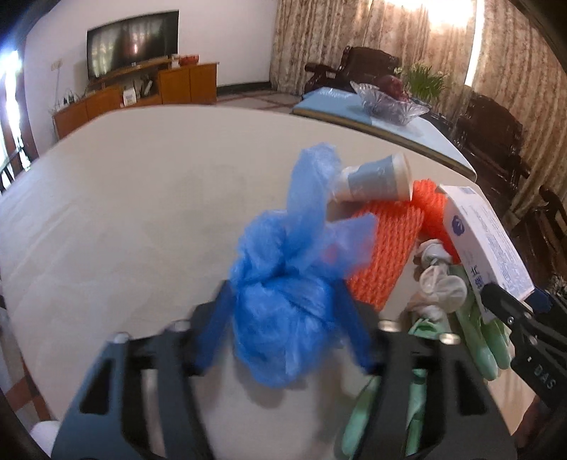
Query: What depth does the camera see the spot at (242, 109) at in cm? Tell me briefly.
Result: It's about 45.7 cm away.
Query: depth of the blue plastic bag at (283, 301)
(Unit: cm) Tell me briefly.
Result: 10.0 cm or so.
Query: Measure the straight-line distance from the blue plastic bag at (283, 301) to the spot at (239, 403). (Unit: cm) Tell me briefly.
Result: About 7.2 cm, straight-line.
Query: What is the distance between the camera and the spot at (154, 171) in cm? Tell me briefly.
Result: Approximately 24.8 cm.
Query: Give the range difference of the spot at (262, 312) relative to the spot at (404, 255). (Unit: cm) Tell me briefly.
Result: I'd say -6.1 cm.
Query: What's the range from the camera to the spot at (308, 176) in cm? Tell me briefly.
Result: Looks like 10.2 cm.
